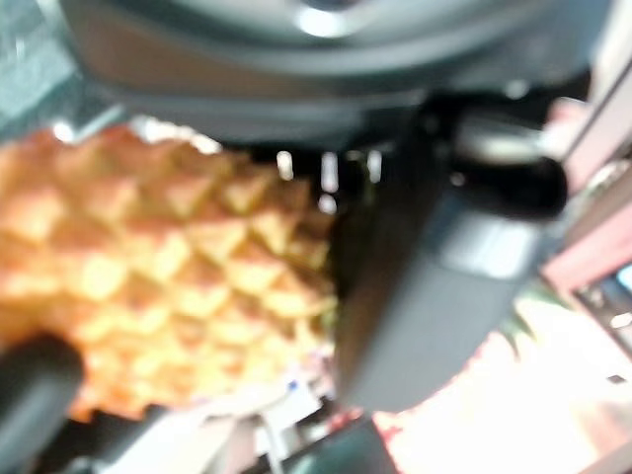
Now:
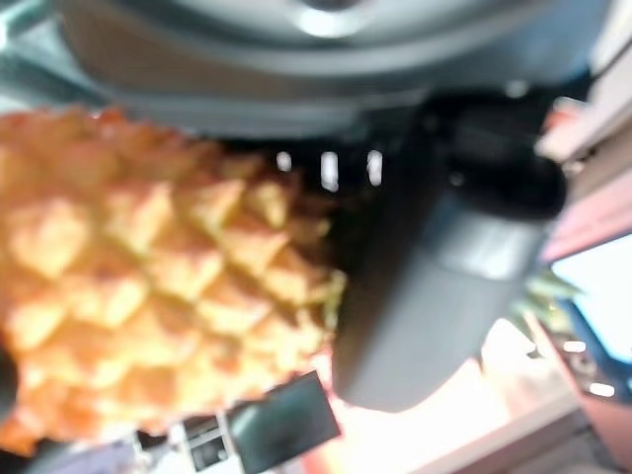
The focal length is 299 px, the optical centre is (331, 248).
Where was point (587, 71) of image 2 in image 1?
on the gripper
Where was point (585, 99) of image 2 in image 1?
on the gripper
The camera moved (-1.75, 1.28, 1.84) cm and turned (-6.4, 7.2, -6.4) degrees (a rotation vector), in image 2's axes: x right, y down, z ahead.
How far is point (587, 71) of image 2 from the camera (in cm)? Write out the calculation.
Same point in image 1: it moves with the camera, so can't triangulate
Estimated depth ≈ 5.4 cm
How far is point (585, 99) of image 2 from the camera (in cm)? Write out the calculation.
Same point in image 1: it moves with the camera, so can't triangulate
Estimated depth ≈ 5.6 cm
